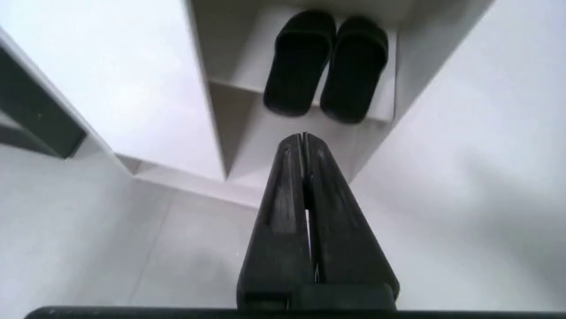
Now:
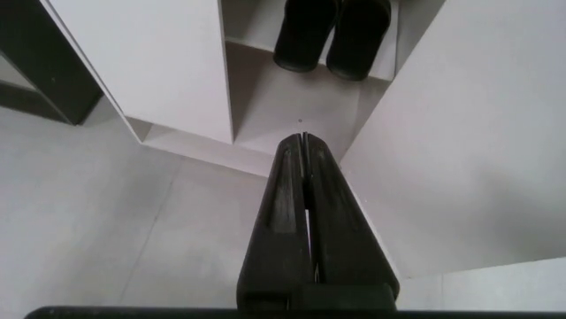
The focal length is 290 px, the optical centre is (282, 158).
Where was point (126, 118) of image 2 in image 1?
[116, 154]
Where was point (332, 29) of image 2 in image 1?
[326, 67]
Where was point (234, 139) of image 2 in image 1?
[227, 176]
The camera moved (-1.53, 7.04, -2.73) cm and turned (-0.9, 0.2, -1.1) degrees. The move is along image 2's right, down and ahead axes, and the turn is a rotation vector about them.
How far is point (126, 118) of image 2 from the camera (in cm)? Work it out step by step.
Match in image 1: (116, 154)
Lens distortion: small
Without the rotation = (116, 154) rotated by (0.9, -0.2, 1.1) degrees = (115, 146)
Disparity in y = 146 - 118 = 28 px
Pixels from centre = 146 - 158 = -12 px
Depth = (focal length * move down - pixels from centre * move ahead) / disparity = (290 * 7.04 - (-12) * (-2.73)) / 28 = (2041.6 - 32.76) / 28 = 2008.84 / 28 = 71.7 cm
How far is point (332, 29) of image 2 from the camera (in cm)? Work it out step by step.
Match in image 1: (326, 67)
Lens distortion: small
Without the rotation = (326, 67) rotated by (0.9, -0.2, 1.1) degrees = (327, 63)
Disparity in y = 63 - 29 = 34 px
Pixels from centre = 63 - 158 = -95 px
Depth = (focal length * move down - pixels from centre * move ahead) / disparity = (290 * 7.04 - (-95) * (-2.73)) / 34 = (2041.6 - 259.35) / 34 = 1782.25 / 34 = 52.4 cm
